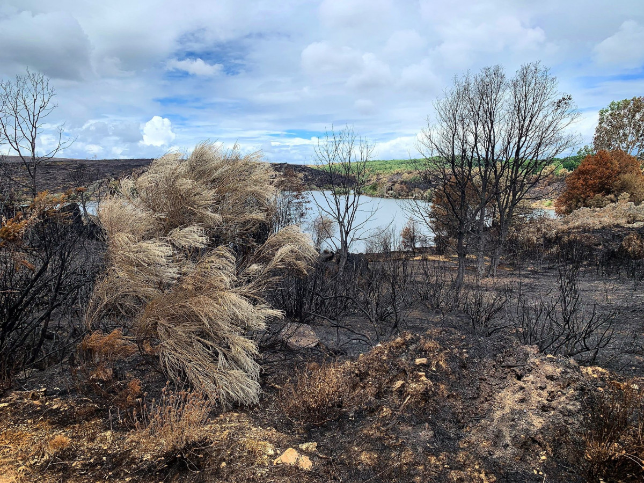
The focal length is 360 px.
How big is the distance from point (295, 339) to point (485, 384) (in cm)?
265

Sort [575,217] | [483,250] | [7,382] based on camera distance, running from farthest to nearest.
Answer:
[575,217] > [483,250] > [7,382]

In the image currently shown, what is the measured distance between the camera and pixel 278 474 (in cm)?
260

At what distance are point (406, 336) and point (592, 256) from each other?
1169 cm

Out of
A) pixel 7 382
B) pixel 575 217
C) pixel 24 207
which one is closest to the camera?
pixel 7 382

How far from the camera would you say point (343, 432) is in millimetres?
3174

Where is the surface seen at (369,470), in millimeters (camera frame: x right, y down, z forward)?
(342, 1650, 2623)

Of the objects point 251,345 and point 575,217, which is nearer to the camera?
point 251,345

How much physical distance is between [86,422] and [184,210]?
2.43 metres

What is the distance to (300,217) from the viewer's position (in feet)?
32.9

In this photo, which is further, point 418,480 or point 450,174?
point 450,174

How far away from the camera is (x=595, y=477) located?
96.0 inches

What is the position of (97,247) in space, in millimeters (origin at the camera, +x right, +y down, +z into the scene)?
(-4582, 126, 7441)

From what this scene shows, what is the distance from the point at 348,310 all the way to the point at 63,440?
17.6 feet

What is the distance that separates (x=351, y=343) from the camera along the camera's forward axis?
18.8 feet

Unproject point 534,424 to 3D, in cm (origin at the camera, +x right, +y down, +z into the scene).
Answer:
(174, 150, 298)

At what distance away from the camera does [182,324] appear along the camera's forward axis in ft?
12.2

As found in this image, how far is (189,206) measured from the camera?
446cm

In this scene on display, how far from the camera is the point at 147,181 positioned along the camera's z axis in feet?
15.3

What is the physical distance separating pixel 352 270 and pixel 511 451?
6871 mm

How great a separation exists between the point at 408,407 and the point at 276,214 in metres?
3.22

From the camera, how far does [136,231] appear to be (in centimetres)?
413

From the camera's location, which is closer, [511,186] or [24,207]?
[24,207]
